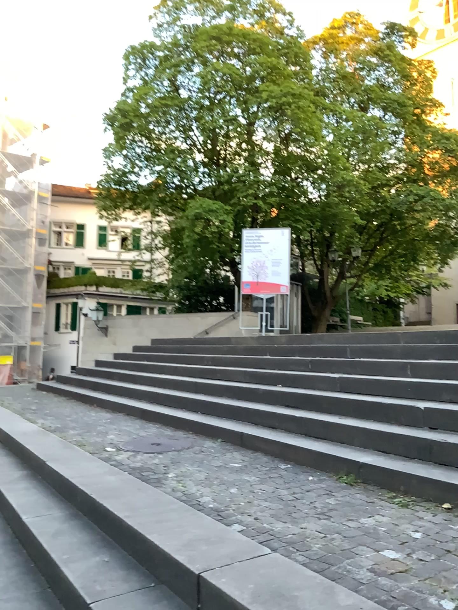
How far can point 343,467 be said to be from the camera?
3332mm

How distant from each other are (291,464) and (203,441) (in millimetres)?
1085

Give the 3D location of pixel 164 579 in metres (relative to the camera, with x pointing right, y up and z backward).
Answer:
(-0.25, -1.11, -2.01)

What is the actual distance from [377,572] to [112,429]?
11.3 feet

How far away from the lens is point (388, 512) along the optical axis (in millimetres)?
2555

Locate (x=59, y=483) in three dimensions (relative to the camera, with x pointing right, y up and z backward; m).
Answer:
(-1.17, -1.29, -3.52)

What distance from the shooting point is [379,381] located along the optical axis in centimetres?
441

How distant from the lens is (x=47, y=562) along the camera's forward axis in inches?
96.6

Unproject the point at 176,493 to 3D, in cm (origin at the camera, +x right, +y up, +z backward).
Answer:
(-30, -112, -291)

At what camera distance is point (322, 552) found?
206 centimetres

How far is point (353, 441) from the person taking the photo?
11.7 feet

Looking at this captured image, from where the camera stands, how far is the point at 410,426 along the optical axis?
3535 millimetres

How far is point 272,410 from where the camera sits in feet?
15.7

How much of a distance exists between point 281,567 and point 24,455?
3.09m

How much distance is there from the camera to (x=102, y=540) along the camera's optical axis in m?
2.53
